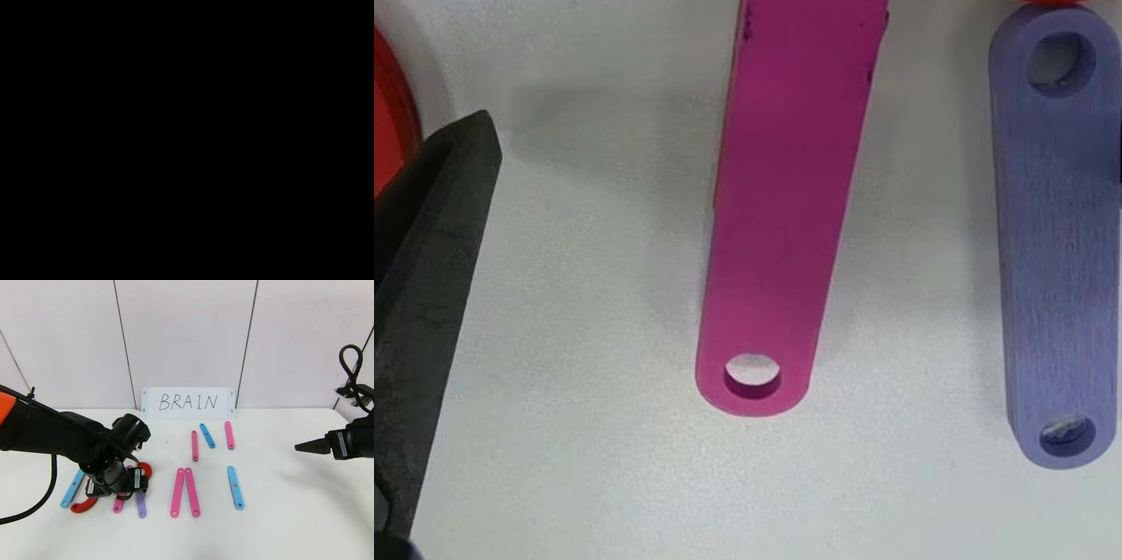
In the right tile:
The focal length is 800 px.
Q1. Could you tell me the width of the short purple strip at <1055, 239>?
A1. roughly 0.7 in

